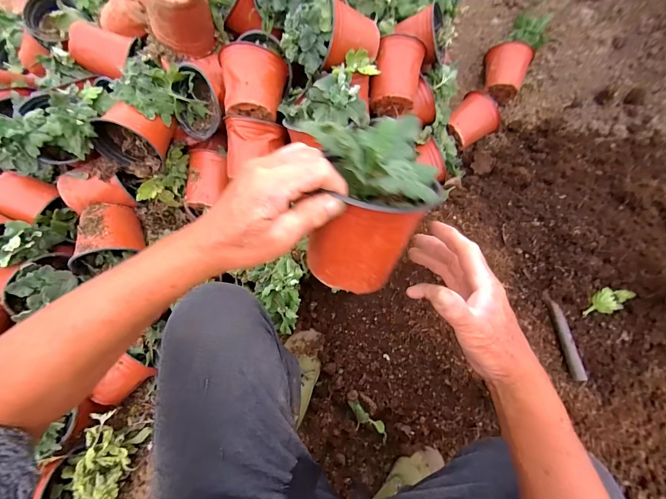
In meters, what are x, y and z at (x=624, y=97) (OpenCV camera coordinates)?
(0.827, -0.432, 0.833)

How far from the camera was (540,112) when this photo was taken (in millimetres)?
885

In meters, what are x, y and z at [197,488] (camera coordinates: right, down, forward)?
(-0.151, 0.266, 0.329)

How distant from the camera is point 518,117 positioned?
0.899 m

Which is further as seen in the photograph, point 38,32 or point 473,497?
point 38,32

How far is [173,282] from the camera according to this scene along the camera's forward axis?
22.8 cm

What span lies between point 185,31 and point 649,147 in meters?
1.181

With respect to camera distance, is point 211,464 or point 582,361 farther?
point 582,361

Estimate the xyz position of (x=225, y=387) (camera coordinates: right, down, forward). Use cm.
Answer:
(-11.8, 15.1, 32.2)

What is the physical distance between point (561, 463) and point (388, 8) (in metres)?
0.830

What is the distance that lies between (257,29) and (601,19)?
1.006 metres

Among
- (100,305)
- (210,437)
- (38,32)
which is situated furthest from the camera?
(38,32)

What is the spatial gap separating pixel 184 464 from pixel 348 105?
1.986 ft

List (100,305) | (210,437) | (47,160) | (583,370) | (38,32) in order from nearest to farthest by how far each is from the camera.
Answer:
(100,305) → (210,437) → (583,370) → (47,160) → (38,32)

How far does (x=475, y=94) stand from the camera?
2.590 feet

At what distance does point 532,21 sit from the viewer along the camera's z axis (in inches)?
32.97

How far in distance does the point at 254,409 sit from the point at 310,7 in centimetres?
62.2

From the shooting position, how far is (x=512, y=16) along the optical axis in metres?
0.931

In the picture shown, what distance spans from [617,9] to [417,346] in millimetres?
1124

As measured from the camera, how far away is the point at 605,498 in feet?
0.749

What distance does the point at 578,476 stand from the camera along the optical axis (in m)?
0.231

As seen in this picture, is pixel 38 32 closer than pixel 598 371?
No

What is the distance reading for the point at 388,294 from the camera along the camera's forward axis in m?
0.612
